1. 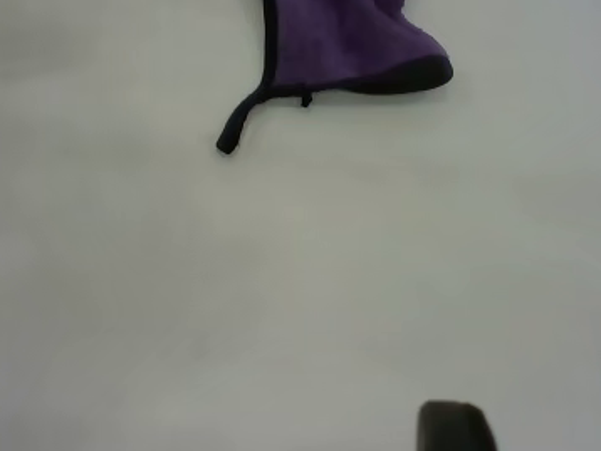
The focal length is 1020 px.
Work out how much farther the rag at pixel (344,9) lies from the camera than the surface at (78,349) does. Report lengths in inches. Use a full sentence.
Subtracting the depth of the surface at (78,349) from that of the rag at pixel (344,9) gives 3.3 in.
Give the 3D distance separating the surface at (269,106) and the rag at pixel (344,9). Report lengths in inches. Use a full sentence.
Going straight from the surface at (269,106) to the rag at pixel (344,9) covers 2.8 in.
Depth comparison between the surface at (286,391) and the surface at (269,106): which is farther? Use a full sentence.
Of the pair the surface at (286,391) and the surface at (269,106), the one farther out is the surface at (269,106).
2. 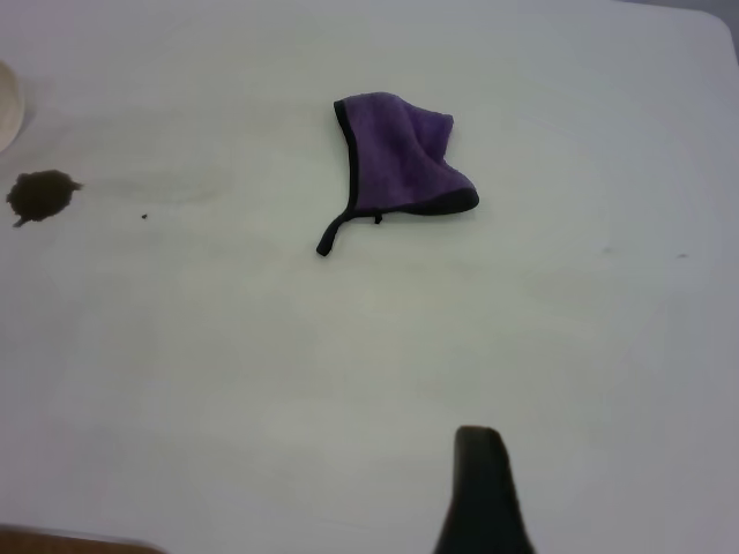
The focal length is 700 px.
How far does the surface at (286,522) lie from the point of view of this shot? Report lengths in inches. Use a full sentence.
The surface at (286,522) has a depth from the camera of 17.7 in.
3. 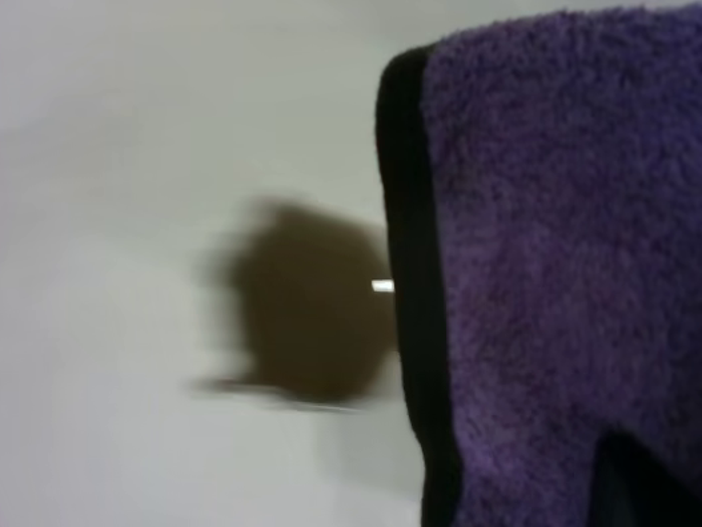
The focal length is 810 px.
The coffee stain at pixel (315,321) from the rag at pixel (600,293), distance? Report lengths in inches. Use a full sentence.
In the real scene, the coffee stain at pixel (315,321) and the rag at pixel (600,293) are separated by 4.0 in, point to point.
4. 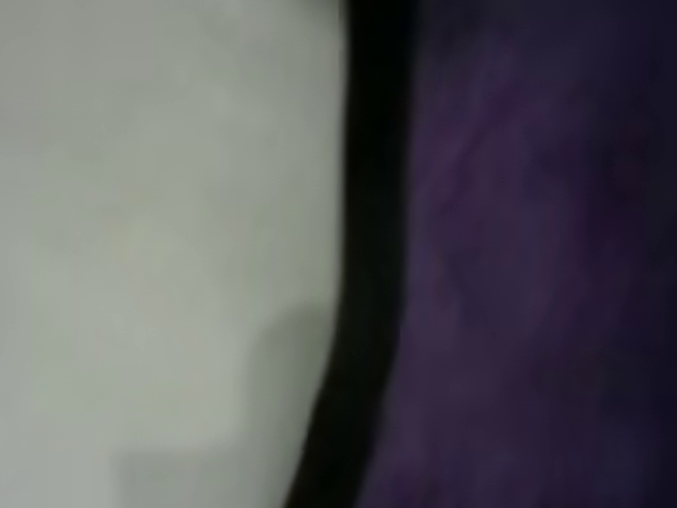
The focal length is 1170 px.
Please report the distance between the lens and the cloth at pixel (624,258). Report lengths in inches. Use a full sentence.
The cloth at pixel (624,258) lies at roughly 5.7 in from the camera.
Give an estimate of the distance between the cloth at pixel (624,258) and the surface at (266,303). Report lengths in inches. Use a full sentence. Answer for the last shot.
The 3D distance between the cloth at pixel (624,258) and the surface at (266,303) comes to 1.8 in.
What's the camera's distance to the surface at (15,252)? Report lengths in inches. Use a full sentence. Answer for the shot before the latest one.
The camera is separated from the surface at (15,252) by 8.1 in.
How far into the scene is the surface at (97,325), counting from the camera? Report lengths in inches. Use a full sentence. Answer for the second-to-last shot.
Seen from the camera, the surface at (97,325) lies at a depth of 8.1 in.
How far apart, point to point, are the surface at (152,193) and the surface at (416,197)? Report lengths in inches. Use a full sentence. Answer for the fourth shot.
The real-world distance between the surface at (152,193) and the surface at (416,197) is approximately 1.3 in.
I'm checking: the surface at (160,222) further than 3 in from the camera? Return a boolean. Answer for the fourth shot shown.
true
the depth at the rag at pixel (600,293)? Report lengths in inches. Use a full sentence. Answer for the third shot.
The rag at pixel (600,293) has a depth from the camera of 4.2 in.
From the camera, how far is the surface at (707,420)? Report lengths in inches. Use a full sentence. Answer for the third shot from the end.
The surface at (707,420) sits 19.4 in from the camera.
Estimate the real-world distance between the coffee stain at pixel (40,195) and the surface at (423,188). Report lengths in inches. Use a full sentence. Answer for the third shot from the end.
The coffee stain at pixel (40,195) and the surface at (423,188) are 12.1 in apart.
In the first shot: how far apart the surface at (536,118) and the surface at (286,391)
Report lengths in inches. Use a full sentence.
The actual distance between the surface at (536,118) and the surface at (286,391) is close to 8.4 in.
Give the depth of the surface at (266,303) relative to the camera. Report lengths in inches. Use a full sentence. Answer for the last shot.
The depth of the surface at (266,303) is 6.1 in.
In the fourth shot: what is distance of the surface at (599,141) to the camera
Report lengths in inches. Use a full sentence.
Seen from the camera, the surface at (599,141) lies at a depth of 5.6 in.
